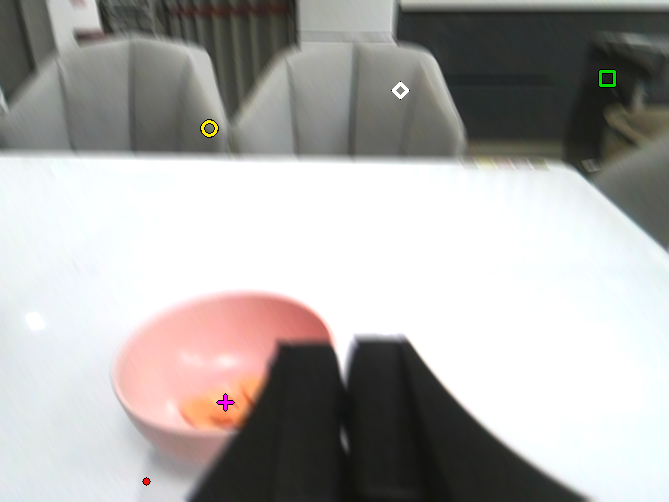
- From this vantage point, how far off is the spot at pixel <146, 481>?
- Its depth is about 30.3 centimeters.
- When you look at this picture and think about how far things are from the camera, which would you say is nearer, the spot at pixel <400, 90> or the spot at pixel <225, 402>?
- Looks like the spot at pixel <225, 402>.
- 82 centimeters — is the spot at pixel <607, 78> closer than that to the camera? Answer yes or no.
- No.
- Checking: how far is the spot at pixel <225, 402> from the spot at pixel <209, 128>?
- Straight line: 82.7 centimeters.
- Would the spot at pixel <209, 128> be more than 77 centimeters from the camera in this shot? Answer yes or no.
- Yes.
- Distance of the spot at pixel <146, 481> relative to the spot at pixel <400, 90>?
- Straight line: 94.6 centimeters.
